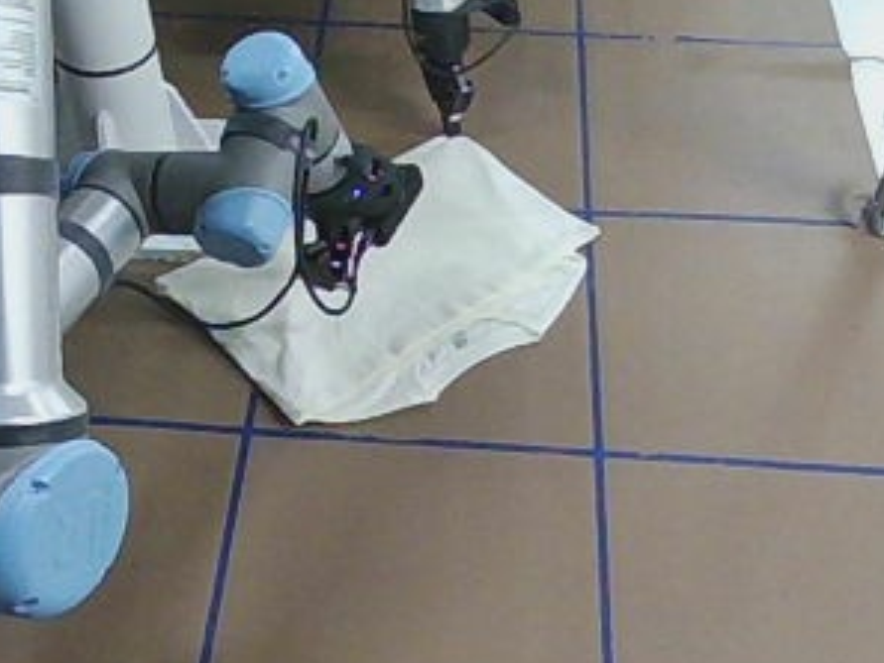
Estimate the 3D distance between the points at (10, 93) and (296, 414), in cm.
64.4
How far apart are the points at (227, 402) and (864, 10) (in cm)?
140.1
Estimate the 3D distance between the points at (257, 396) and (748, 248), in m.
0.666
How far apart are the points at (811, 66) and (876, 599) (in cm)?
90.1
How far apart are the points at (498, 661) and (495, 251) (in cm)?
56.8
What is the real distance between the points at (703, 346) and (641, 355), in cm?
8.0
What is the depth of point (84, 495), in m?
0.688
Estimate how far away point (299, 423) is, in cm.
125.3
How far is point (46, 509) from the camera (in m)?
0.657
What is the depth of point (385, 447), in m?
1.235
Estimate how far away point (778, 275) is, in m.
1.398
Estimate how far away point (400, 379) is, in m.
1.287
